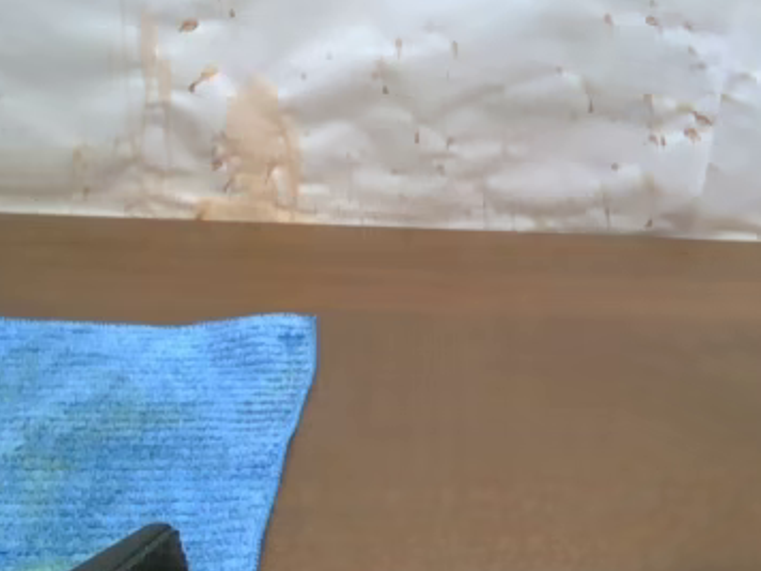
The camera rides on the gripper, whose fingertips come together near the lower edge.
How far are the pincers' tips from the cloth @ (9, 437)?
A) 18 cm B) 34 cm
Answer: B
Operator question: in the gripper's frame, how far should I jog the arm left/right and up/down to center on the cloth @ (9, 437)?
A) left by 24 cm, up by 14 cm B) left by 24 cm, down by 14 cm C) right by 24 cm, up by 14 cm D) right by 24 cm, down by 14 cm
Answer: B
